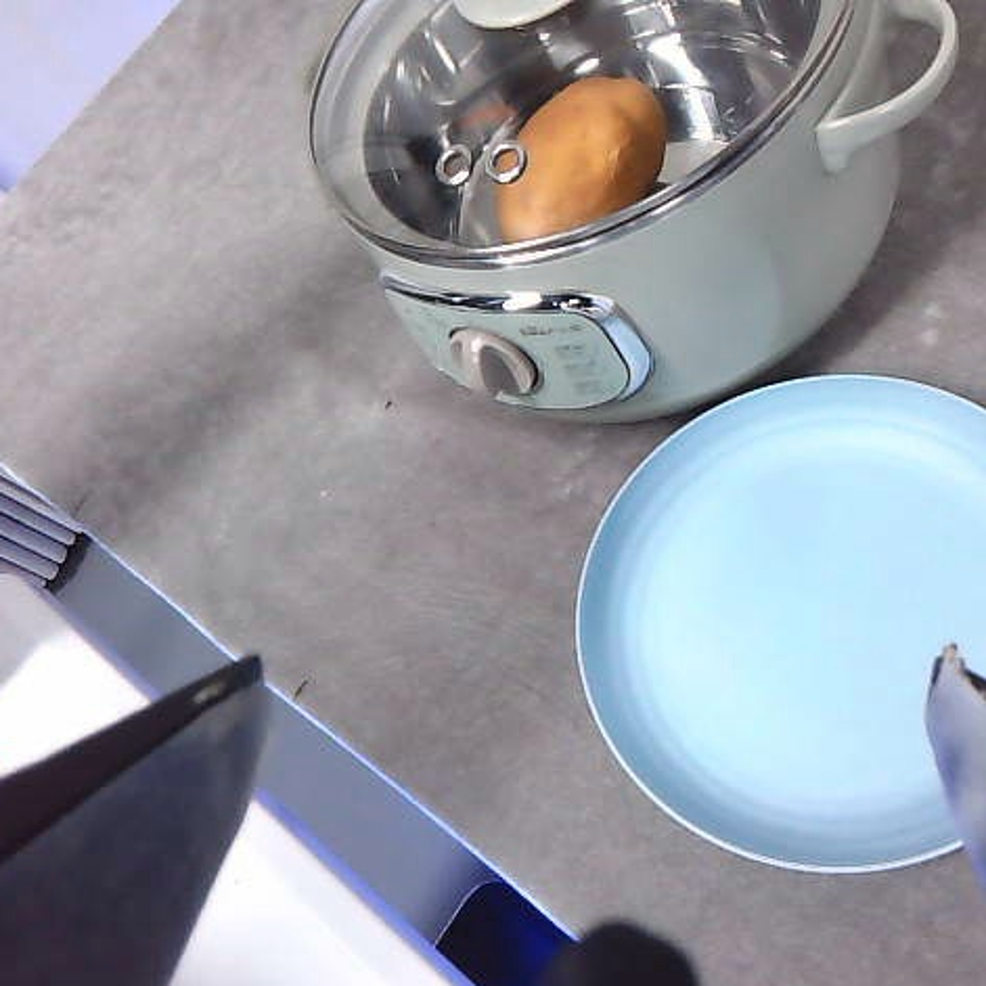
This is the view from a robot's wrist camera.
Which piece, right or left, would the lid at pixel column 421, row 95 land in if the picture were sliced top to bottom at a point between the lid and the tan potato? Left
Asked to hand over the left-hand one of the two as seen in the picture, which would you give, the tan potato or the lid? The lid
